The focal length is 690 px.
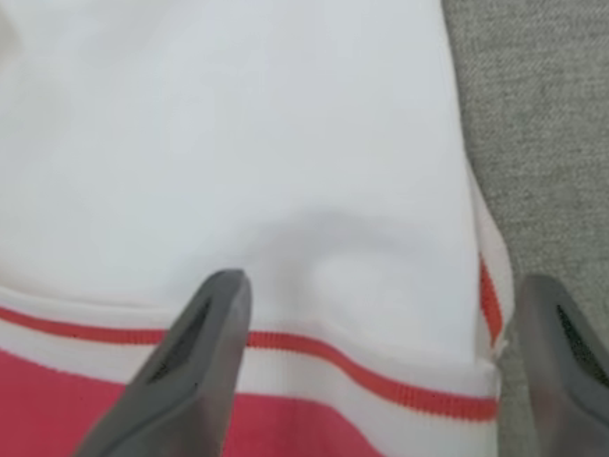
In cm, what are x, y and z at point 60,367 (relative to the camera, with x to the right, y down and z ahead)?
(-4.9, 2.8, 14.7)

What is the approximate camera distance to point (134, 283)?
145 mm

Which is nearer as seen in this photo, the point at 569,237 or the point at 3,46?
the point at 569,237

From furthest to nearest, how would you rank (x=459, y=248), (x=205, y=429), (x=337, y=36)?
(x=337, y=36)
(x=459, y=248)
(x=205, y=429)

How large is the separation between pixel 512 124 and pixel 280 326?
6.0cm

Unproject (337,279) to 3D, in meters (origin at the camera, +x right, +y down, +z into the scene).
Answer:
(0.006, 0.009, 0.128)

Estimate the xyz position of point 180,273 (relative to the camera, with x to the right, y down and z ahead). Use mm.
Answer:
(-24, 9, 141)

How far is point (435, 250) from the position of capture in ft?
0.400

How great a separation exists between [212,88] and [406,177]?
0.049 meters

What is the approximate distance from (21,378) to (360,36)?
0.100 metres

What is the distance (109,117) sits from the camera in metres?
0.158

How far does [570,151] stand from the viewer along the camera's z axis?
0.128 m

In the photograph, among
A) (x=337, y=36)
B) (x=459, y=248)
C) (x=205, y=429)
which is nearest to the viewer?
(x=205, y=429)

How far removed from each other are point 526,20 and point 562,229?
0.151 ft

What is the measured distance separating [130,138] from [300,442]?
7.4 cm

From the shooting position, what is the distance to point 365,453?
4.81 inches

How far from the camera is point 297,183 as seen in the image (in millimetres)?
135

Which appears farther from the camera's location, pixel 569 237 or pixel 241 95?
pixel 241 95

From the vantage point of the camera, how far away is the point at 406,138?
0.428ft

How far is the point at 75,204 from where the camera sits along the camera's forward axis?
0.155m

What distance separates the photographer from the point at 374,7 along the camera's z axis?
14.1 centimetres

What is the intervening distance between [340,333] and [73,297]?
0.059m

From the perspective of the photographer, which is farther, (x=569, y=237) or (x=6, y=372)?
(x=6, y=372)
